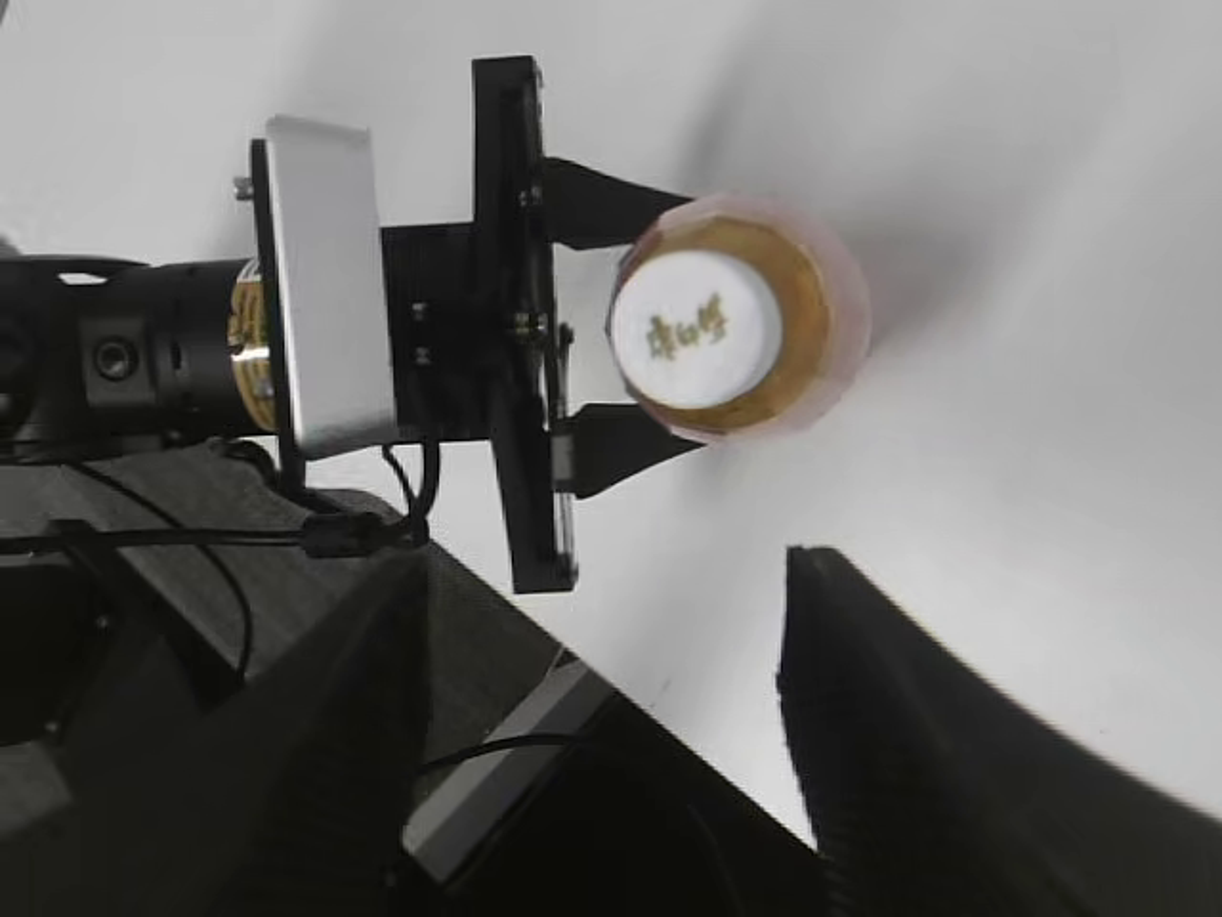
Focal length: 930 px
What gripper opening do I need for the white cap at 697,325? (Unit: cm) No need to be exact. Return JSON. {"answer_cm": 4}
